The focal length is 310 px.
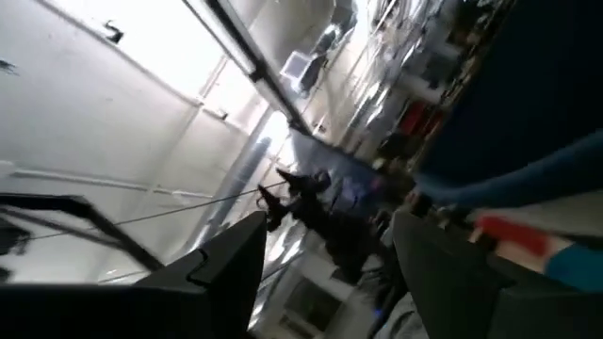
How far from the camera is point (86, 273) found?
3.245m

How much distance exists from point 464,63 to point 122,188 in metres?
5.739

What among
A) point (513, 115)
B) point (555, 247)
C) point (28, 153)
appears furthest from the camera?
point (28, 153)

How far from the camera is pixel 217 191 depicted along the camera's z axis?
177.84 inches

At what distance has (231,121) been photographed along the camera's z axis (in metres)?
4.176

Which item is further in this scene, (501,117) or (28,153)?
(28,153)

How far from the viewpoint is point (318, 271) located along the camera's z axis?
5357mm

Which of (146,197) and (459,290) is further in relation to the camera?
(146,197)

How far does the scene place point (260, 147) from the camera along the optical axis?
14.371ft

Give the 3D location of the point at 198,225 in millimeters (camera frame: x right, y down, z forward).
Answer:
(-1491, 785, 4415)

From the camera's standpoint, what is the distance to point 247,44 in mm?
2056

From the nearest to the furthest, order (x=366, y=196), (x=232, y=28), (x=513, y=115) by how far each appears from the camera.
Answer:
(x=513, y=115) → (x=366, y=196) → (x=232, y=28)

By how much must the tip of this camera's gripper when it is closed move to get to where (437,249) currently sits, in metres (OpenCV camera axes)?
(0.024, 0.001, -0.032)

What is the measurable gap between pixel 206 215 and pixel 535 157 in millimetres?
4446

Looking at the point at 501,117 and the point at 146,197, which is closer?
the point at 501,117

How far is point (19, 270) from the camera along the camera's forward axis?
2568mm

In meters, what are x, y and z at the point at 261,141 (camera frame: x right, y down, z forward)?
(-0.567, -0.417, 4.336)

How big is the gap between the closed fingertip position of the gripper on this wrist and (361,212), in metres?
1.491

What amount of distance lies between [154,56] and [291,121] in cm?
179.2

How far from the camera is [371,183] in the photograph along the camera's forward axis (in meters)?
1.185

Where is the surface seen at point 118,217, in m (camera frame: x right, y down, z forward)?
(-1.996, 0.499, 3.309)

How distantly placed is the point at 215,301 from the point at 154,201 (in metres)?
4.024

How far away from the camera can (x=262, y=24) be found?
3.351 meters

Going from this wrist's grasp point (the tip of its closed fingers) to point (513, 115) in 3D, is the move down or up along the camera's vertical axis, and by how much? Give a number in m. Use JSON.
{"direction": "up", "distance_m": 0.069}

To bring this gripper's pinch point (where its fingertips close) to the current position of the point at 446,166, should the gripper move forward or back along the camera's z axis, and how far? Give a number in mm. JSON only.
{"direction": "forward", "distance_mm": 167}

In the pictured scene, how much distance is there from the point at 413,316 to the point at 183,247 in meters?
4.390

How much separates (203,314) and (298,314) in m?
5.607
